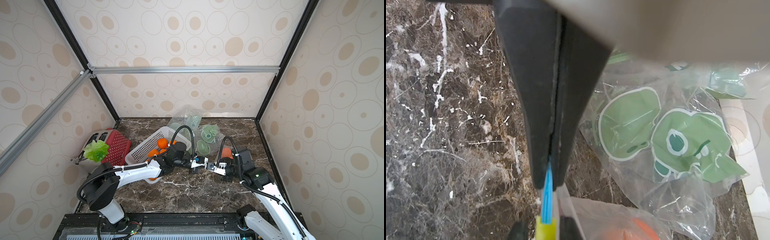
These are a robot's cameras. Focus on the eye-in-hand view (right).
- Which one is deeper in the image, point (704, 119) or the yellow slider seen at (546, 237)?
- point (704, 119)
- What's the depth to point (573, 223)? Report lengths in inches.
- 3.6 in
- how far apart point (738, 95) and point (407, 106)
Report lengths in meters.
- 0.518 m
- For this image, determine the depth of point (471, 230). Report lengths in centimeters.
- 26.3 cm
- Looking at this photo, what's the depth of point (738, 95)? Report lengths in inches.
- 18.5 in
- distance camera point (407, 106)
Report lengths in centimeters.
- 23.8 cm
